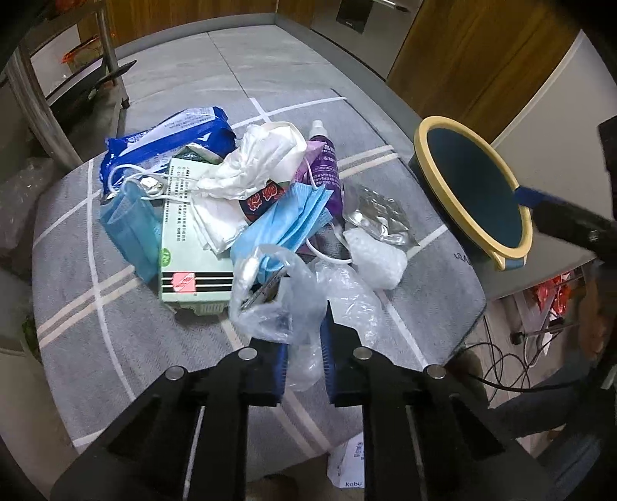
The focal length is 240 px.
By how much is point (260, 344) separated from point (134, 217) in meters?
0.129

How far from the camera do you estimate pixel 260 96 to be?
0.931 ft

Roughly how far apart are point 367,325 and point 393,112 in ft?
2.581

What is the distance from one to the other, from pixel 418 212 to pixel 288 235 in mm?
175

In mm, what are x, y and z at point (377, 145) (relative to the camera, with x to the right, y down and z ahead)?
(95, -141, 279)

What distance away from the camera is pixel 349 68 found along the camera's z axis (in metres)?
0.732

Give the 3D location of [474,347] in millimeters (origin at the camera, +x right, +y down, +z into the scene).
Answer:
(422, 238, 445)

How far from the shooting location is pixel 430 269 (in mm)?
225

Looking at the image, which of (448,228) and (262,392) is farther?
(448,228)

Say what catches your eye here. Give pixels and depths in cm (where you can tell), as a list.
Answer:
- purple spray bottle (326, 162): 21.6 cm
- grey cushion (96, 308)
- green-white box (189, 246): 16.0 cm
- foil tray (378, 215): 18.9 cm
- blue wipes pack (166, 135): 19.4 cm
- clear plastic bag (278, 292)

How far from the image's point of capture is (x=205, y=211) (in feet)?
0.537

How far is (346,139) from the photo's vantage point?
0.274 meters

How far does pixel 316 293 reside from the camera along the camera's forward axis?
0.112 meters

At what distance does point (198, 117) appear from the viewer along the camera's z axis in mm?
202

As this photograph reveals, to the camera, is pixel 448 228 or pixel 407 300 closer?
pixel 407 300

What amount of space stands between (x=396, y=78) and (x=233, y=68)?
605mm

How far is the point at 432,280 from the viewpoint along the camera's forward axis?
221 millimetres

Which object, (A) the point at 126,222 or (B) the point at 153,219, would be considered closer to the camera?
(A) the point at 126,222
